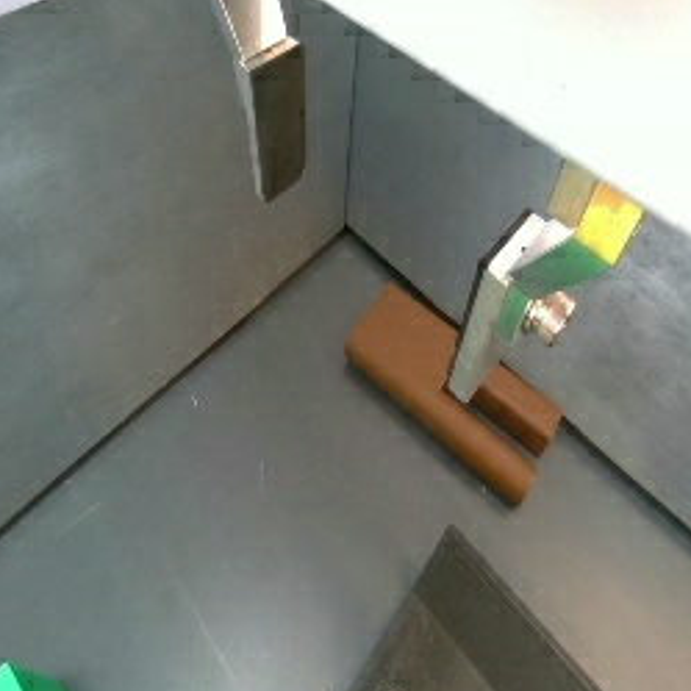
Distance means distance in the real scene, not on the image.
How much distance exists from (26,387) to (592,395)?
392mm

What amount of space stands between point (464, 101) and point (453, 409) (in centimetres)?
19.7

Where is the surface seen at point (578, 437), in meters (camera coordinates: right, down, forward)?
(0.173, 0.051, 0.324)

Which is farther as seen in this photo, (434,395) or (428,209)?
(428,209)

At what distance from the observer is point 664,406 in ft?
0.961

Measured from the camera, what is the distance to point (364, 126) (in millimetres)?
409

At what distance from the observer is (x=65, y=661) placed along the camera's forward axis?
0.249m

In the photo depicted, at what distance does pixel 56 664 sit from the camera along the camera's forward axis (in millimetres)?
249

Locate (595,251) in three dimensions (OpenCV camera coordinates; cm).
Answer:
(5.5, -1.6, 9.6)

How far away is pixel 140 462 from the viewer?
12.18 inches

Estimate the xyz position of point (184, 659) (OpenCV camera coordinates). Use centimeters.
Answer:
(-9.5, 13.9, 25.2)

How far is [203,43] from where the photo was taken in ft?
1.108

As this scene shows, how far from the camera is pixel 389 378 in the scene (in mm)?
323

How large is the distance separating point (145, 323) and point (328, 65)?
0.237 metres

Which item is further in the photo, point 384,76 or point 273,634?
point 384,76

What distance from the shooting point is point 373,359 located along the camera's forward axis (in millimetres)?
328

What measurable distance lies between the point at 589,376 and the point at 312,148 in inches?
10.47

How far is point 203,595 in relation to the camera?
26.9cm

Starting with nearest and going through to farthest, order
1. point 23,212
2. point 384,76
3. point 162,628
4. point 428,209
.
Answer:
point 162,628, point 23,212, point 428,209, point 384,76

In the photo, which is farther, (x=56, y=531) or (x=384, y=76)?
(x=384, y=76)

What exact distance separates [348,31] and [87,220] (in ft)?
0.863

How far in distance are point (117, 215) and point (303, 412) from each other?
17.3cm

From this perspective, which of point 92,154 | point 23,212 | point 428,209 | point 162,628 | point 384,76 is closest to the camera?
point 162,628
